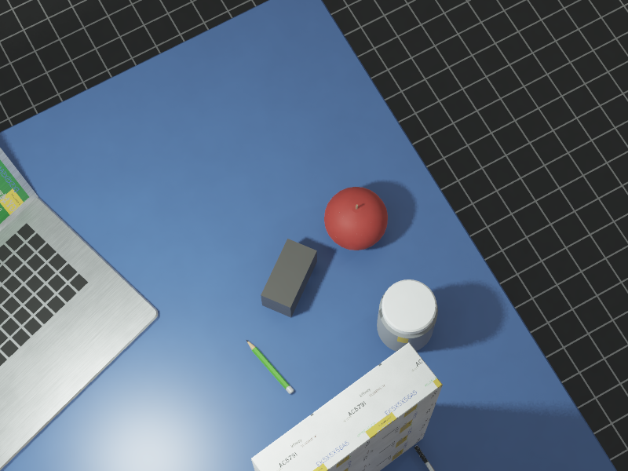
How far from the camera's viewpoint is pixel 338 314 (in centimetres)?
166.0

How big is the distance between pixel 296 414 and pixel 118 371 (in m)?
0.220

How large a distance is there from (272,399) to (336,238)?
20.8 cm

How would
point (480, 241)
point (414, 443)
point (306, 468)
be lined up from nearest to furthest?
1. point (306, 468)
2. point (414, 443)
3. point (480, 241)

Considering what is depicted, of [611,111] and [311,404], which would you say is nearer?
[311,404]

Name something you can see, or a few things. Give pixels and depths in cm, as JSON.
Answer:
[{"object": "pencil", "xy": [271, 368], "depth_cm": 163.1}]

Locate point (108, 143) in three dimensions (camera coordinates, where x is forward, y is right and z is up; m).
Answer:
(1.735, -0.261, 0.117)

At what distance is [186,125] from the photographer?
68.62 inches

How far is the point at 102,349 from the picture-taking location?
1635 millimetres

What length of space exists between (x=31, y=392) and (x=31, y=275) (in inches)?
5.69

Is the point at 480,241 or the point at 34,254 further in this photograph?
the point at 480,241

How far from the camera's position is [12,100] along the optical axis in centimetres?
252.2

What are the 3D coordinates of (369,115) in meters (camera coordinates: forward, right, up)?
(1.746, 0.071, 0.154)

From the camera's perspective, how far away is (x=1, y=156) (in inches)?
64.18

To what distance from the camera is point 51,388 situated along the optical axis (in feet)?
5.313

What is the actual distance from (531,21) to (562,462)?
46.65 inches

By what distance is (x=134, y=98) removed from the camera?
1756mm

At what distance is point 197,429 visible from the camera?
1615 millimetres
